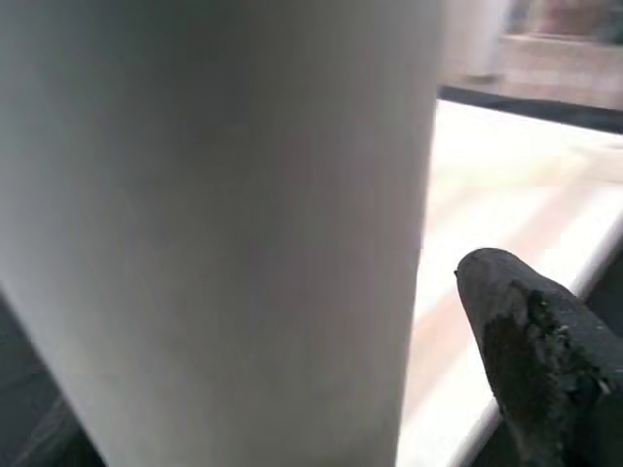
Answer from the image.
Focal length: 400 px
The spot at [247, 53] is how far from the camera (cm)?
4.3 centimetres.
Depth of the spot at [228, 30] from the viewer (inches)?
1.6 inches.
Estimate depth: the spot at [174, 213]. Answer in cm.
5.0 centimetres.
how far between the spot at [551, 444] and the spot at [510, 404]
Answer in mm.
9 millimetres.
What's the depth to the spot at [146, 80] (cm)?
4.2 centimetres.
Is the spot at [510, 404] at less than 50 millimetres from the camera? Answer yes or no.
No.
